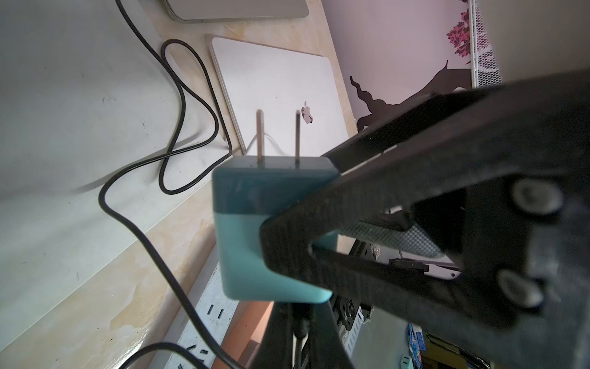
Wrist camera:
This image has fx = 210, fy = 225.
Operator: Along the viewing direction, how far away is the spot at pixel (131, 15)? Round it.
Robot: Its depth is about 18 cm.
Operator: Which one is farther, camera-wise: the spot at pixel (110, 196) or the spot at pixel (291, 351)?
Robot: The spot at pixel (110, 196) is the more distant one.
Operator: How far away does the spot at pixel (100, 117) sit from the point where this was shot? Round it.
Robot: 16 cm, roughly.
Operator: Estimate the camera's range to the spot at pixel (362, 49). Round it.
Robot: 58 cm.
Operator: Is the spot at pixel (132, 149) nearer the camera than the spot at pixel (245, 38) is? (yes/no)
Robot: yes
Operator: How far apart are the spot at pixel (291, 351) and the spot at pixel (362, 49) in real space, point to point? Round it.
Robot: My estimate is 67 cm.
